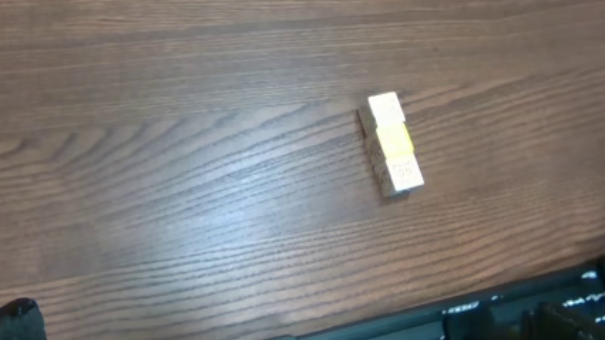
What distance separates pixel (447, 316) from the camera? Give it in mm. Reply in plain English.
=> That's 405mm.
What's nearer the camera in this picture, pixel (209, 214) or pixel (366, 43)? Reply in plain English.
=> That's pixel (209, 214).
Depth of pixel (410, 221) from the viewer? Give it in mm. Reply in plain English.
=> I'd estimate 443mm.
